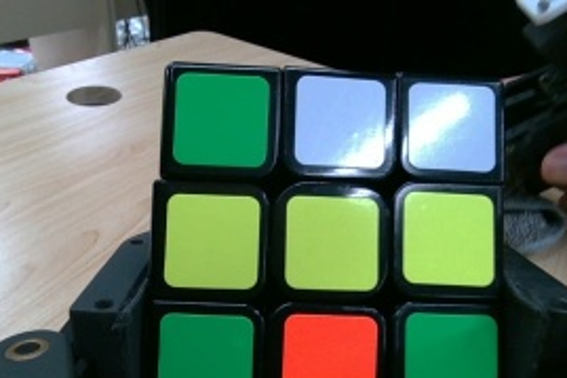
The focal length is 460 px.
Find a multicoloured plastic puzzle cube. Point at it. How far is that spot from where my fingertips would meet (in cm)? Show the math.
Where the fingertips would meet: pixel (301, 261), depth ≈ 11.2 cm
Multicoloured plastic puzzle cube: pixel (327, 239), depth ≈ 8.1 cm
Ahead = object depth - fingertip depth = 8.1 - 11.2 = -3.1 cm
Right of the fingertips ≈ 0.2 cm
Down from the fingertips ≈ -0.4 cm
Distance = √(ahead² + right² + down²) = √((-3.1)² + 0.2² + (-0.4)²) = 3.1 cm
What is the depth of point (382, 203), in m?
0.08
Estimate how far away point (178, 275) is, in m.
0.08
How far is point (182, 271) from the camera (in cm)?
8.1
